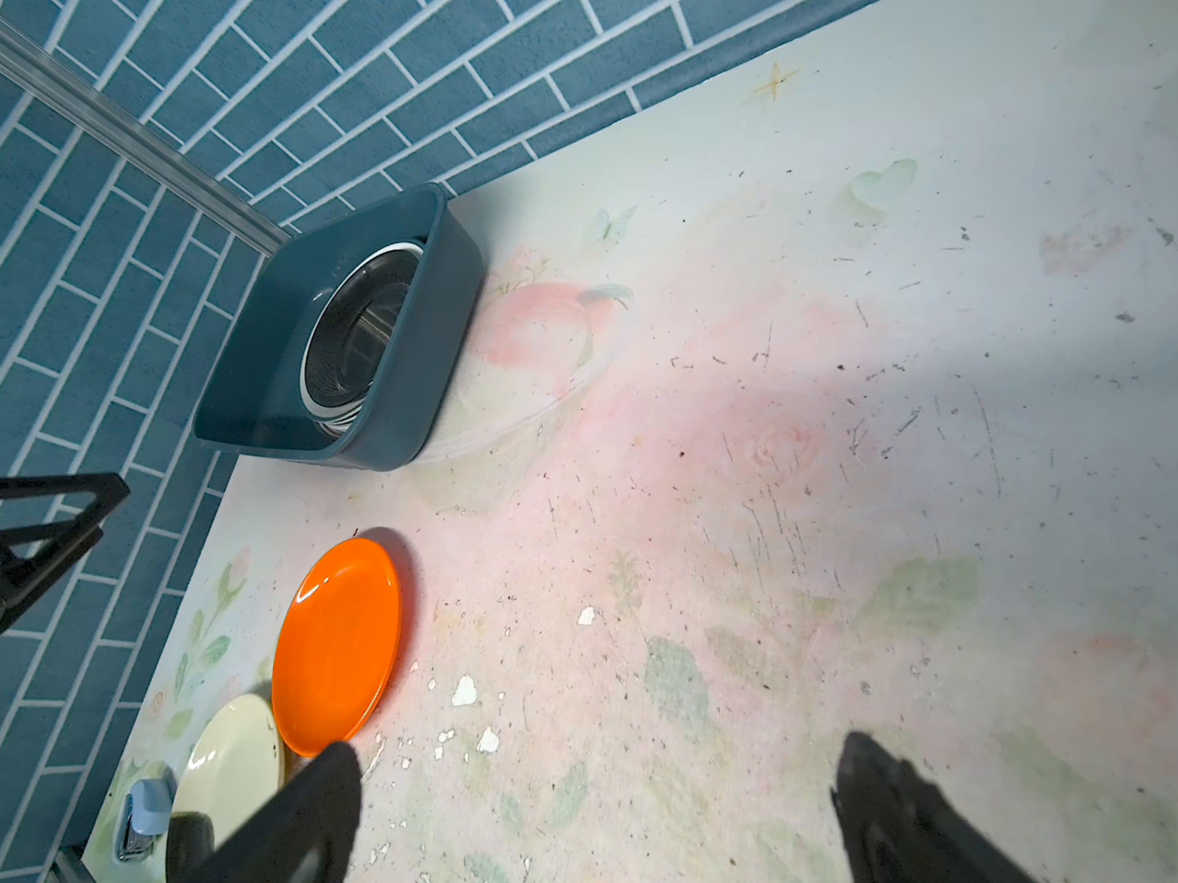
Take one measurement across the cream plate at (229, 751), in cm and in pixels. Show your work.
Physical size ≈ 10.7 cm
Edge pixels: (204, 816), (272, 712)
Size in the image = √((272 - 204)² + (816 - 712)²) = 124 px
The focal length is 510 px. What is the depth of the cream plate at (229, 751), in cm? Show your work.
Distance from the camera = focal length · physical size / size in the image = 510 · 10.7 / 124 = 44.0 cm
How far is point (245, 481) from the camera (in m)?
0.62
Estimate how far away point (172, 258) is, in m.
0.65
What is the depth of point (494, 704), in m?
0.32
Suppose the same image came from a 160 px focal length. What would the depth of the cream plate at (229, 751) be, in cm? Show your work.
Distance from the camera = focal length · physical size / size in the image = 160 · 10.7 / 124 = 13.8 cm
